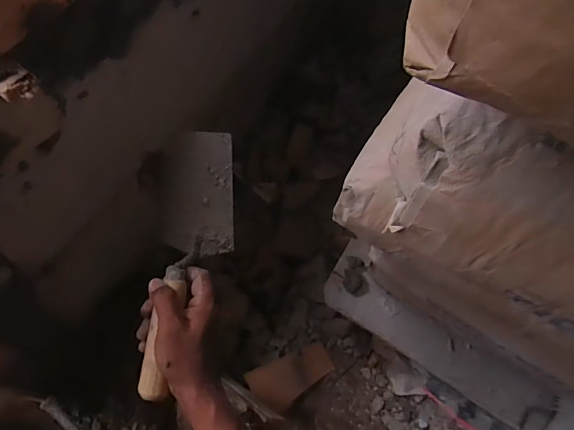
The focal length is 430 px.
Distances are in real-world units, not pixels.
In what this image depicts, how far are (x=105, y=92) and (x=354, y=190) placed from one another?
0.342m

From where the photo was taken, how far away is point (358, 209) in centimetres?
39.4

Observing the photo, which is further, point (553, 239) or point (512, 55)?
point (553, 239)

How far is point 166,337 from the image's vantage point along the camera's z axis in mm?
429

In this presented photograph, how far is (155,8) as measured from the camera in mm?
524

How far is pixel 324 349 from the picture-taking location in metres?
0.726

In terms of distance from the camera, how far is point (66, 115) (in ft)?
1.616

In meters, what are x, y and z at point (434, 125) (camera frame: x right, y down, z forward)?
(0.077, -0.047, 0.225)

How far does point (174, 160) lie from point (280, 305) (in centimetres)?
35.4

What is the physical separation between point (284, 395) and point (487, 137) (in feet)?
1.886

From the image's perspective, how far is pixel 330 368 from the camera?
70.9 centimetres

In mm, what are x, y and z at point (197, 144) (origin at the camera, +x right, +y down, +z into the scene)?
(-102, -80, 488)

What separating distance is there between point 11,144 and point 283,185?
51.9 centimetres

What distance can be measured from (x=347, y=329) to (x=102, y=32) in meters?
0.571

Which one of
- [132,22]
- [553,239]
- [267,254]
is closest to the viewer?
[553,239]

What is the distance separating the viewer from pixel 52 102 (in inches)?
16.58

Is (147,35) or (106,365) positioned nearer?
(147,35)

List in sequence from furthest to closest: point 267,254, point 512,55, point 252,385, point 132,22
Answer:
point 267,254 > point 252,385 > point 132,22 > point 512,55

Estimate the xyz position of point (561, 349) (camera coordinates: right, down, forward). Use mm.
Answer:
(263, 129, 411)

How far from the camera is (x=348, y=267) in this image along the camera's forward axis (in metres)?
0.665

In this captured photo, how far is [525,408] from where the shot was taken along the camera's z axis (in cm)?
65.0

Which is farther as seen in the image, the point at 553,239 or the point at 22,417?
the point at 22,417

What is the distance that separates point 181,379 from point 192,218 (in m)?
0.180
